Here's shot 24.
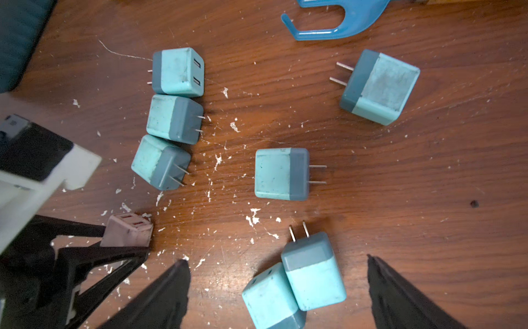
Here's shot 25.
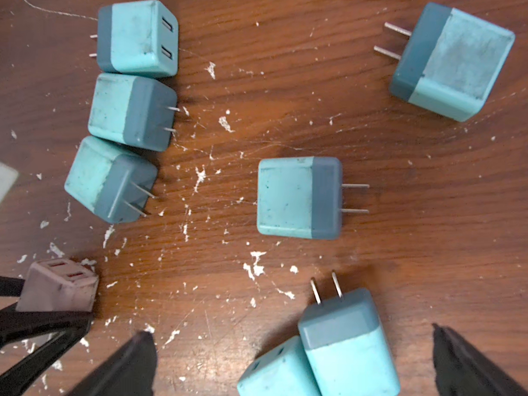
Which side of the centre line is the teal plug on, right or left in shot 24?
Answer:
left
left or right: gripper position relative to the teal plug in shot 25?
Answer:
right
